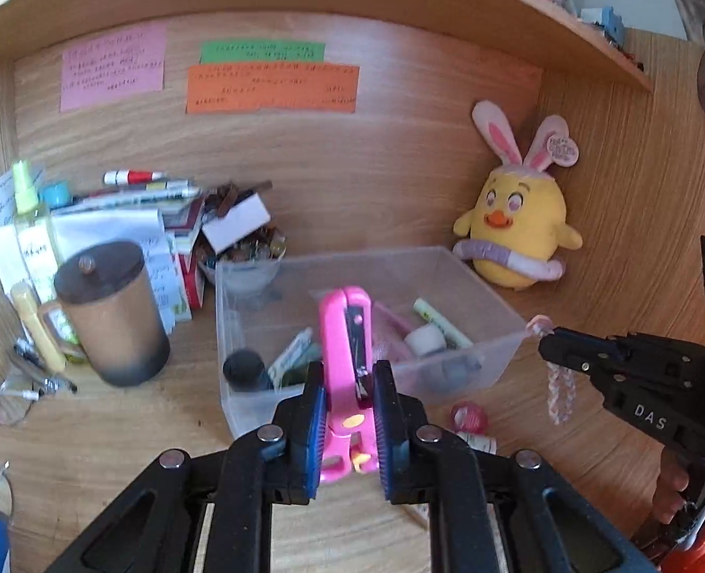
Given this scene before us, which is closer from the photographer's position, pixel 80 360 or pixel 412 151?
pixel 80 360

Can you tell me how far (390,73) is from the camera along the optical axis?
35.5 cm

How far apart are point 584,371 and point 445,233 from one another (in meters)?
0.399

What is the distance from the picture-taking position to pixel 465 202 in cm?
50.6

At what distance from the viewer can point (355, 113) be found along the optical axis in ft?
1.233

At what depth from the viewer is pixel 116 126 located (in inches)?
11.00

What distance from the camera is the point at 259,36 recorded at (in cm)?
28.2

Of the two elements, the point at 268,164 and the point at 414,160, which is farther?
the point at 414,160

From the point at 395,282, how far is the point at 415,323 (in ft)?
0.180

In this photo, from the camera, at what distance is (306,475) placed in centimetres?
6.6

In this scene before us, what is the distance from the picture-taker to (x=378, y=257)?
0.352 meters

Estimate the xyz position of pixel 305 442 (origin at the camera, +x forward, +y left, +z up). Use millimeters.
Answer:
(73, 12, -39)

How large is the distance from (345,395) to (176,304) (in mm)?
288

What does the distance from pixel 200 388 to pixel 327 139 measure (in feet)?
1.065

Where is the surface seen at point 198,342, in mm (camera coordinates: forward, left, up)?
(312, 162, -58)

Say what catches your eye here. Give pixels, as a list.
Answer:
- clear bin (502, 343)

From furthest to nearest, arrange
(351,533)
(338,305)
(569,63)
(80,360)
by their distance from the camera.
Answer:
(569,63), (80,360), (351,533), (338,305)

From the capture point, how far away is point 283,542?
0.164 meters
